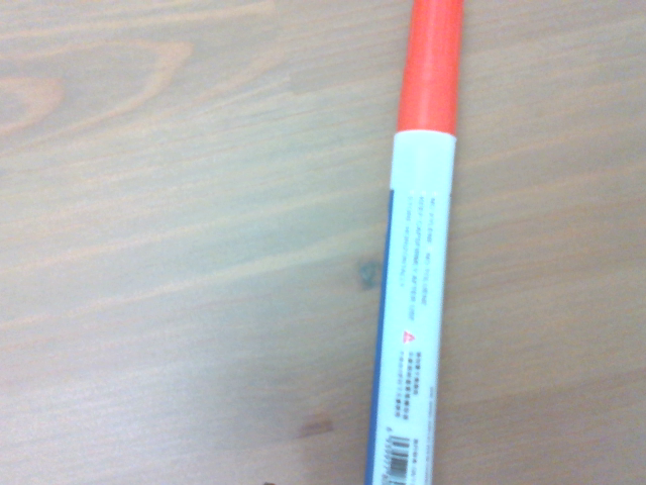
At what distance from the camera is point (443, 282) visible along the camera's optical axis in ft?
0.48

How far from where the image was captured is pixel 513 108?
0.16 metres

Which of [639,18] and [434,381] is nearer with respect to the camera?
[434,381]

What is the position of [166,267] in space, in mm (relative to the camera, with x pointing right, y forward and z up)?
(-42, 163, -6)

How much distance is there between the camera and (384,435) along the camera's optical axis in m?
0.14

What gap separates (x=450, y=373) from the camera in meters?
0.16

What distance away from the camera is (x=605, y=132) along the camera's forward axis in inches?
6.43

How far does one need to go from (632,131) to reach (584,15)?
0.110ft

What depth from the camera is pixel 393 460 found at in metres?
0.14

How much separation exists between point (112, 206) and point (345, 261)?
6.4 centimetres

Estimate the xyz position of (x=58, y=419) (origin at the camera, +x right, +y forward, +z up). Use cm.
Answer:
(-6.9, 16.2, -4.6)

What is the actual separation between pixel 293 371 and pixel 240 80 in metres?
0.08

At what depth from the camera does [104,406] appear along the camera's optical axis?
16.2 cm

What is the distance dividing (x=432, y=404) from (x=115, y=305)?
8.5 centimetres

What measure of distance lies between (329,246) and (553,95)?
72mm

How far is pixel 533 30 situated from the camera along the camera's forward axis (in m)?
0.17

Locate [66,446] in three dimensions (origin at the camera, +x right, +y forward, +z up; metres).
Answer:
(-0.067, 0.161, -0.053)

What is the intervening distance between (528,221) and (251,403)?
87mm

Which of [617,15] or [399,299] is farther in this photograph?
[617,15]

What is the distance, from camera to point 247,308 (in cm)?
16.2

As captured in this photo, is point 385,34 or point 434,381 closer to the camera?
point 434,381
